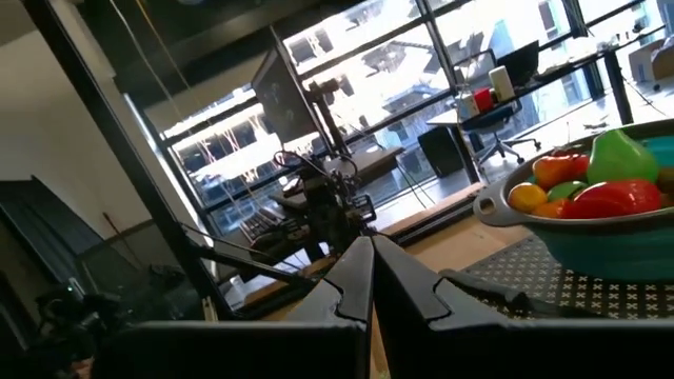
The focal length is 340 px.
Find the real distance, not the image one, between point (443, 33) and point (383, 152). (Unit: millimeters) 2952 mm
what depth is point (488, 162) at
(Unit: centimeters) 364.6 cm
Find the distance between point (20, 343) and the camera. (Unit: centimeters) 204.5 cm
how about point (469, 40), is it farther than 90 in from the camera yes
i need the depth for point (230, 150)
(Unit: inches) 147.4 in
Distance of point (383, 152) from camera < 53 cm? no
